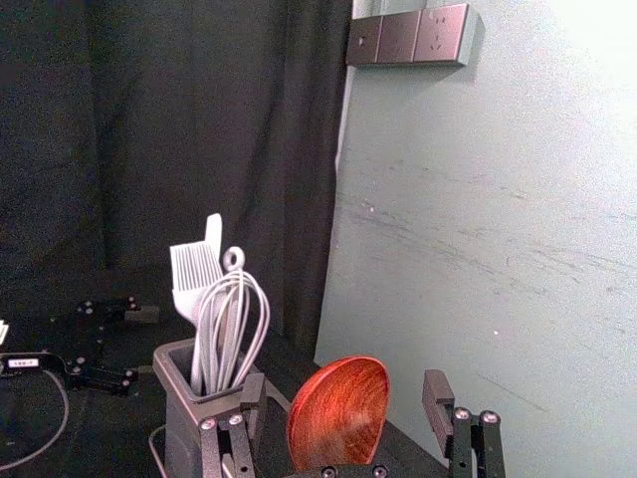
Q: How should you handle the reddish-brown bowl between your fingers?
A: Close your fingers gently on its sides and keep a steady grip so the smooth surface doesn't slip.
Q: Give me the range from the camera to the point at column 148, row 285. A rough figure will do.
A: 77cm
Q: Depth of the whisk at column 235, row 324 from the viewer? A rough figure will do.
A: 27cm
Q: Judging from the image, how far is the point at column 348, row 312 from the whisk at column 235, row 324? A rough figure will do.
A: 73cm
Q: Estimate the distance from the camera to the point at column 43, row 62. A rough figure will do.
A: 62cm
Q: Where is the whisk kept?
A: In the dark utensil holder
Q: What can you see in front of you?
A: Wooden bowl, utensils in a holder, black curtain, wall sockets, another robot arm
